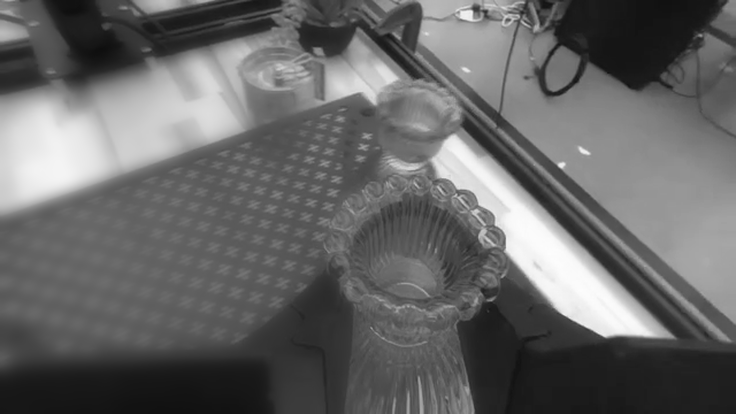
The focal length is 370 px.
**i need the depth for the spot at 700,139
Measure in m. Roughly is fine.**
1.9 m

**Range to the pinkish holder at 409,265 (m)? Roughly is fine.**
0.1 m

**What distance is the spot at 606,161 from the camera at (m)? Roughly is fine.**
1.7 m

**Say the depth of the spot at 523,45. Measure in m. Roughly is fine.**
2.2 m

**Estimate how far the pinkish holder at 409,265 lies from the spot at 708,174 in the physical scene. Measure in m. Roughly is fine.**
2.3 m

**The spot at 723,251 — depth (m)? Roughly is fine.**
1.5 m

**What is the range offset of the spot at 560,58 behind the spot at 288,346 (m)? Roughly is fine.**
2.0 m

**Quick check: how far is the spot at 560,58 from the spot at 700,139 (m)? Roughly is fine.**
0.8 m

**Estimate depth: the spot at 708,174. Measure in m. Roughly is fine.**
1.8 m

